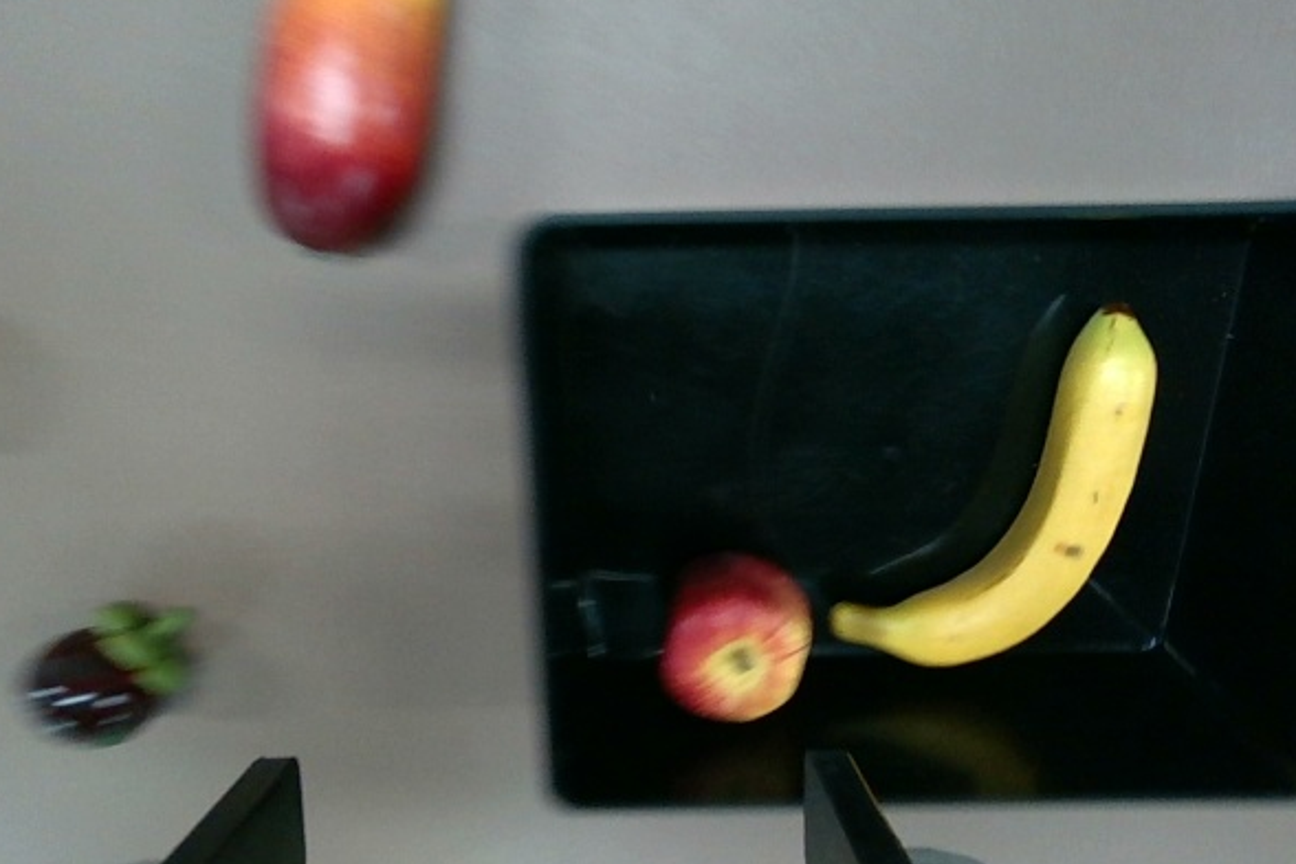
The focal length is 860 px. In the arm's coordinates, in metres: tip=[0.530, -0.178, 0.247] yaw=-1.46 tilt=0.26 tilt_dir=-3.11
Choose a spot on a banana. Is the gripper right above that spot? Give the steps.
Banana: pixel (997, 601)
Spot straight below the gripper: (599, 402)
Error right in the picture ~ 0.182 m
Error up in the picture ~ -0.089 m
Picture right, in the arm's axes = (cos(yaw), sin(yaw)) = (cos(-1.46), sin(-1.46)) = (0.111, -0.994)
Picture up, in the arm's axes = (-sin(yaw), cos(yaw)) = (0.994, 0.111)
Move = error right * picture right + error up * picture up = 0.182 * (0.111, -0.994) + (-0.089) * (0.994, 0.111) = (-0.068, -0.191) m
Target = tip + move = (0.530, -0.178) + (-0.068, -0.191) = (0.462, -0.369) m
Distance to move = sqrt((-0.068)**2 + (-0.191)**2) = 0.203 m
Lined up (within 0.02 m)? 0.203 >= 0.02, so no
